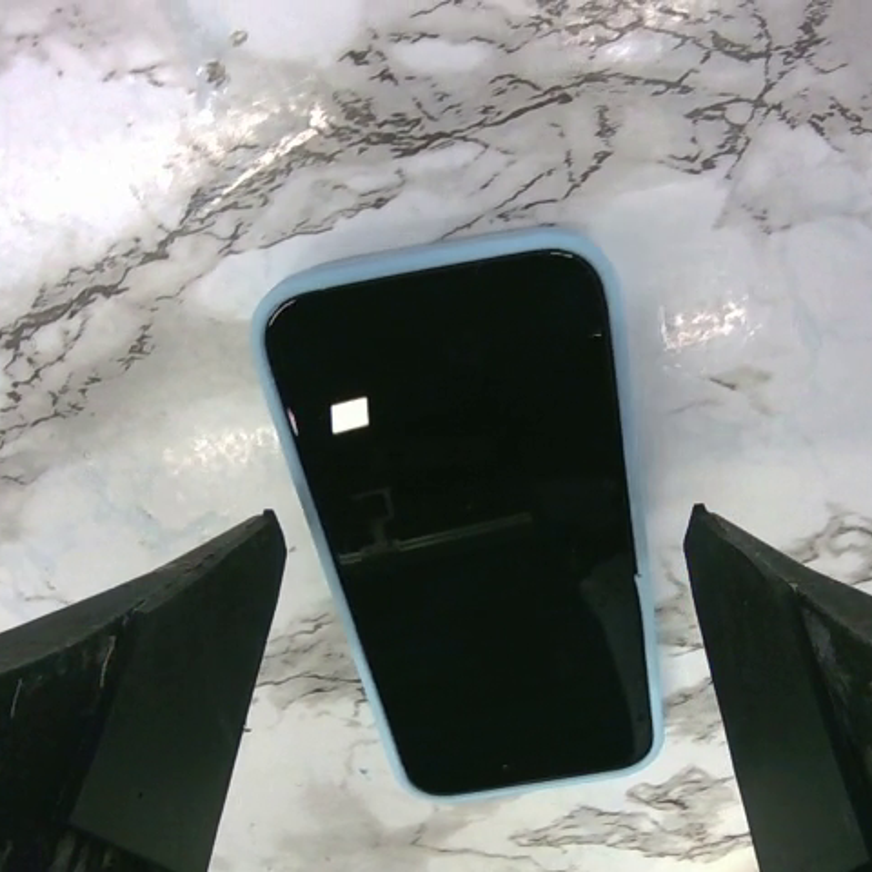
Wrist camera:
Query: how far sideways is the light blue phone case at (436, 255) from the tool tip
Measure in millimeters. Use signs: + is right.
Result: -8
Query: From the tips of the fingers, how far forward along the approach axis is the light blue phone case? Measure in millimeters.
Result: 35
